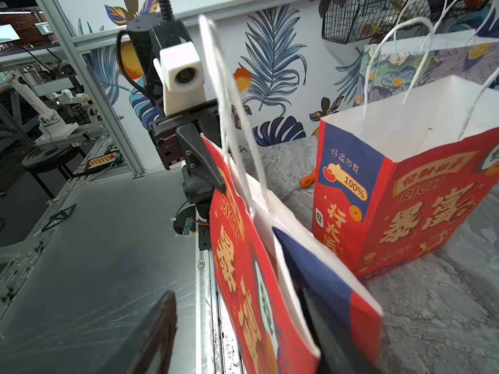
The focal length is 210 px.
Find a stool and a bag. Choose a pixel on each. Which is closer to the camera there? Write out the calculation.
Stool: pixel (42, 160), depth ≈ 130.2 cm
Bag: pixel (413, 160), depth ≈ 20.5 cm
Compare the depths: 20.5 < 130.2
Closer to the camera: bag
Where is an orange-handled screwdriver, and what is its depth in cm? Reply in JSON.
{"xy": [308, 179], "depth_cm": 57.3}
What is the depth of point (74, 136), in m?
1.10
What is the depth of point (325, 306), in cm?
8.5
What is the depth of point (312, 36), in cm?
63.1
